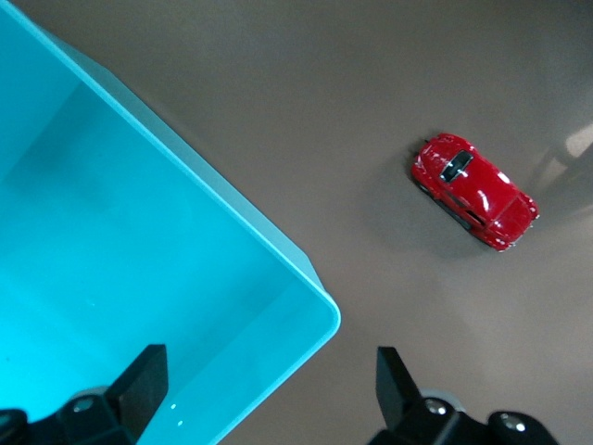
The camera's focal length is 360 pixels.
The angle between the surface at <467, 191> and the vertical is 76°.
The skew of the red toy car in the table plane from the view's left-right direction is 39°.
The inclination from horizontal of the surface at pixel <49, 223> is 0°.
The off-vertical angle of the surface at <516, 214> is 81°.
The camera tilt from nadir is 12°.
